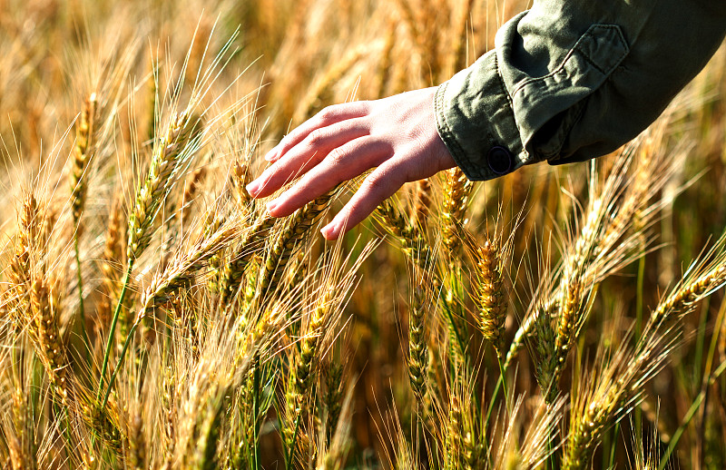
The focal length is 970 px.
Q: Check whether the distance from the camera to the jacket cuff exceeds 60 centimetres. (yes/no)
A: yes
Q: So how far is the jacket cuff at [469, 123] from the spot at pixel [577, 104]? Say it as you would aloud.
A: ten centimetres
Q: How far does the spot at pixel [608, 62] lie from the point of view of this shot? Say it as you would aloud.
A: eighty-seven centimetres
